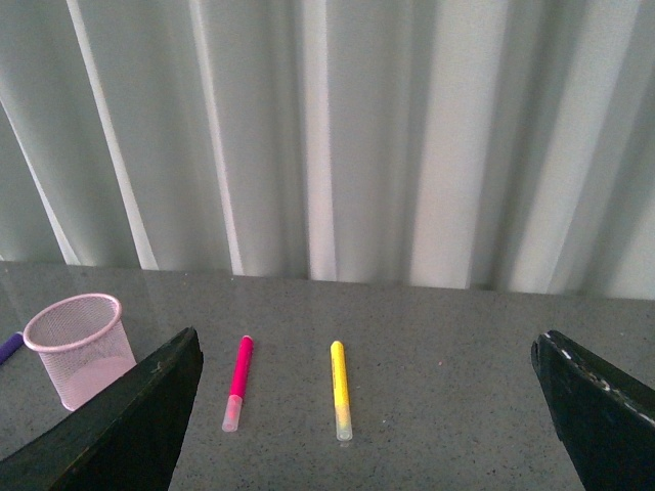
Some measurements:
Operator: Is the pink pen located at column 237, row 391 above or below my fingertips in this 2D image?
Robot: The pink pen located at column 237, row 391 appears below the fingertips in the 2D image.
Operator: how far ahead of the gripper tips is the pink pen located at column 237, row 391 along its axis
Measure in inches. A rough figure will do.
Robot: Estimated 9 inches.
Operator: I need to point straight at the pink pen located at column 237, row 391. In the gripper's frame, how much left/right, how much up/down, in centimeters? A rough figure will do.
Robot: It's 11 centimeters to the left and 29 centimeters down in the gripper's frame.
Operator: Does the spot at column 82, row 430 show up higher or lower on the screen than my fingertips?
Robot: In the image, the spot at column 82, row 430 appears lower than the fingertips.
